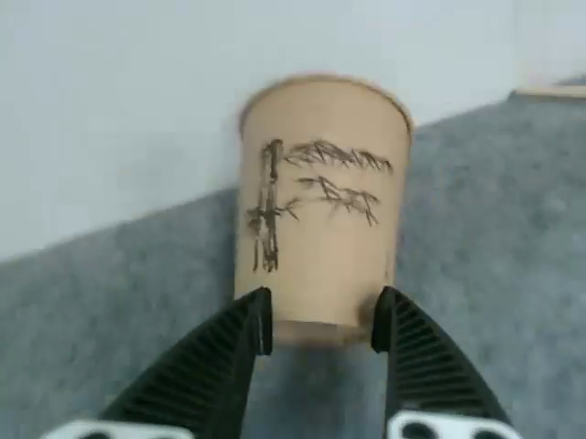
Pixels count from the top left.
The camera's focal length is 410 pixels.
real distance the spot at pixel (x=106, y=32) to the spot at pixel (x=212, y=22):
1.7 in.
the spot at pixel (x=411, y=62) depth estimate:
8.5 in.
range to the spot at pixel (x=47, y=292):
7.0 in.
closer: the spot at pixel (x=343, y=85) or the spot at pixel (x=299, y=281):
The spot at pixel (x=299, y=281).
distance camera to the spot at pixel (x=50, y=156):
8.6 in.
distance camera to the spot at pixel (x=106, y=32):
6.9 in.
Euclidean the spot at pixel (x=299, y=281)–the spot at pixel (x=50, y=156):
6.5 in.
